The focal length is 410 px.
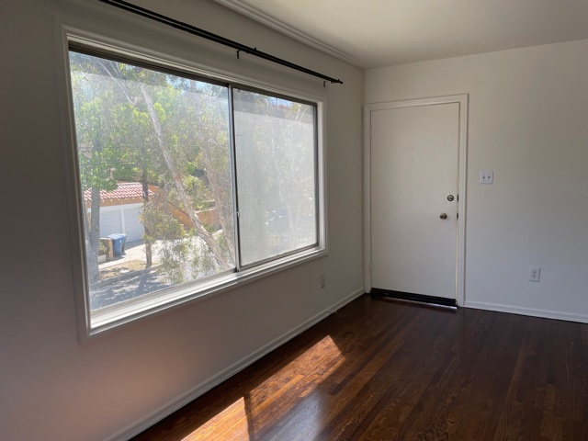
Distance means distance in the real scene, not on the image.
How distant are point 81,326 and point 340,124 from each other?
282 centimetres

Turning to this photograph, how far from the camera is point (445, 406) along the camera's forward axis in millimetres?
2320

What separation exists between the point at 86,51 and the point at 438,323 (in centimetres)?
324

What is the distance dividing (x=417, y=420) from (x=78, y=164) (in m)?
2.12

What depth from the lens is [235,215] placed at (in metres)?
2.78

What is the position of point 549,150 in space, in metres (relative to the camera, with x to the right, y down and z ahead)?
(2.17, -0.60, 3.49)

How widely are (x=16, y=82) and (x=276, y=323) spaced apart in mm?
2226

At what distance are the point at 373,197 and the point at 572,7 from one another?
7.38ft

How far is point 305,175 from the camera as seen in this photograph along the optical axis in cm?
352

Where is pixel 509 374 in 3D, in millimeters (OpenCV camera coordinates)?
(1393, 995, 2656)

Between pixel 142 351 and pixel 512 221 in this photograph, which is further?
pixel 512 221

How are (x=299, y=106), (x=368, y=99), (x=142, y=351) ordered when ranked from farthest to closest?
(x=368, y=99) > (x=299, y=106) > (x=142, y=351)

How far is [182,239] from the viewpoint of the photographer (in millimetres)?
2436

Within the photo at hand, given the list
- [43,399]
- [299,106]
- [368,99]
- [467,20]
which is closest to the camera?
[43,399]

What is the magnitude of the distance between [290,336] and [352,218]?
4.77ft

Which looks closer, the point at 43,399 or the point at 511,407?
the point at 43,399

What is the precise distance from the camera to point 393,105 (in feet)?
13.5

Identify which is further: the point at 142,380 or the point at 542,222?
the point at 542,222

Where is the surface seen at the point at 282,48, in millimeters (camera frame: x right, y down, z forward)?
(-85, -1274, 3037)

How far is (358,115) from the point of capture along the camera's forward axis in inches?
166

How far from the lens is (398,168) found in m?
4.17

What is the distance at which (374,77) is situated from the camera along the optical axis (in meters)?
4.20

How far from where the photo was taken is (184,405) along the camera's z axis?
7.73 ft
